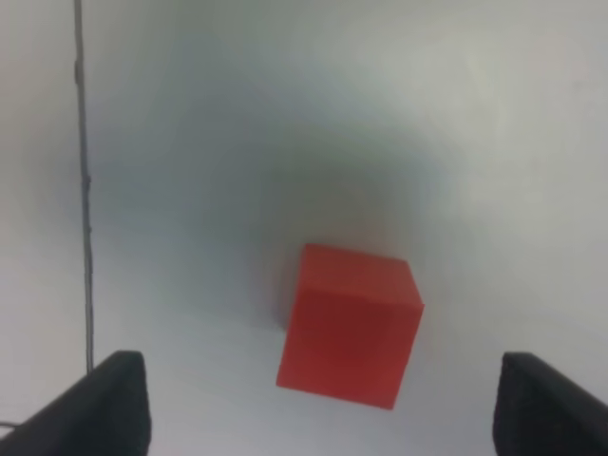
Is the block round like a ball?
No, it has flat sides.
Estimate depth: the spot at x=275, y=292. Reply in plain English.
8.9 inches from the camera.
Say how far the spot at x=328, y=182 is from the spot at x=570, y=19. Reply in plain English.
roughly 3.7 inches
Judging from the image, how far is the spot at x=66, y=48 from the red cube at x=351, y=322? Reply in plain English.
Close to 5.2 inches.
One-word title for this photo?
Cube
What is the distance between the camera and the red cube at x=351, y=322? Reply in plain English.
I'd say 7.2 inches.
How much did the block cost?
I can't tell its price from a photo.
